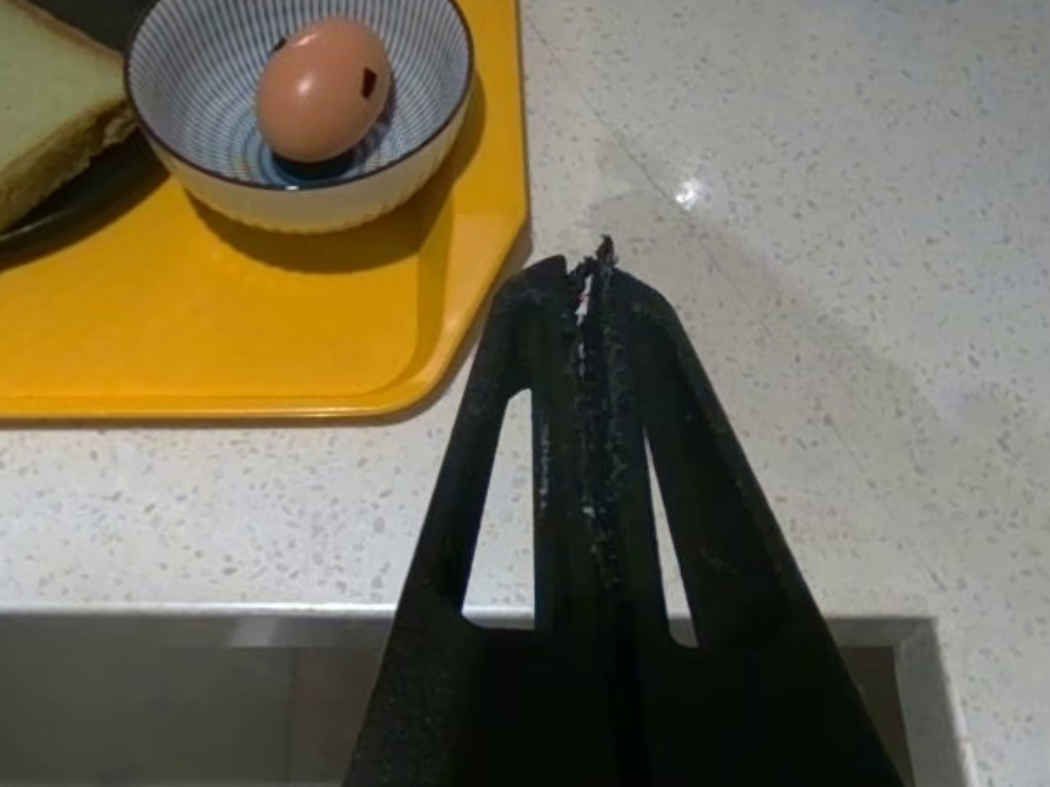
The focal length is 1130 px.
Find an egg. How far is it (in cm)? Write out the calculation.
Pixel: (328, 77)
Opposite edges: (261, 130), (385, 52)
Apparent size = sqrt((385 - 261)^2 + (130 - 52)^2) = 146 px
Physical size: about 5.0 cm
Distance = focal length * physical size / apparent size = 1130 * 5.0 / 146 = 38.7 cm
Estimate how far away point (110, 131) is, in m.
0.402
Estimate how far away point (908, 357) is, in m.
0.376
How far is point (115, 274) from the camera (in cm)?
39.5
